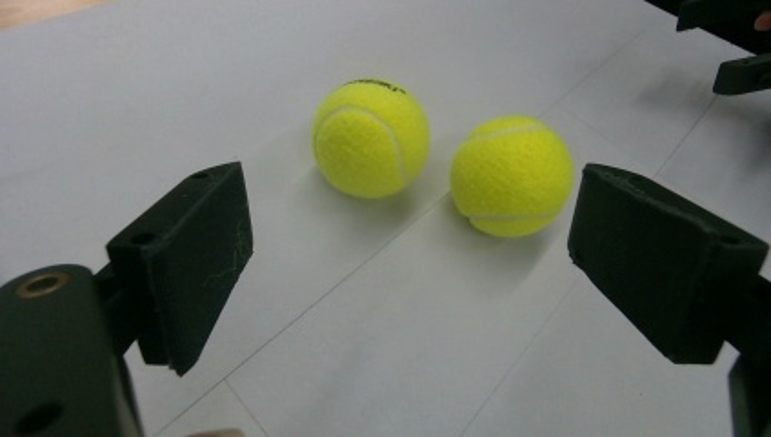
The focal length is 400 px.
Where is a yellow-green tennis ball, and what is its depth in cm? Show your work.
Pixel: (370, 124)
Edges: (370, 81), (370, 197)
Apparent size = 197 - 81 = 116 px
True size ~ 6.1 cm
Depth = focal length * true size / apparent size = 400 * 6.1 / 116 = 21.0 cm
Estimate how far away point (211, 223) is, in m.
0.082
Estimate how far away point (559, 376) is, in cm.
19.9
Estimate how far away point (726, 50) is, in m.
0.411
